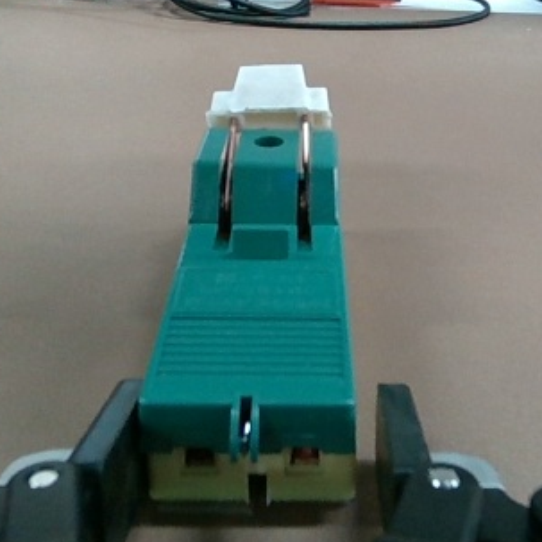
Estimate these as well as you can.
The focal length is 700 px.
If detections are sorted by top-left-origin y in ascending order, which comes first, the load switch or the white lever? The white lever
Trimming the image from the bottom edge upward, which of the load switch or the white lever stays visible longer? The white lever
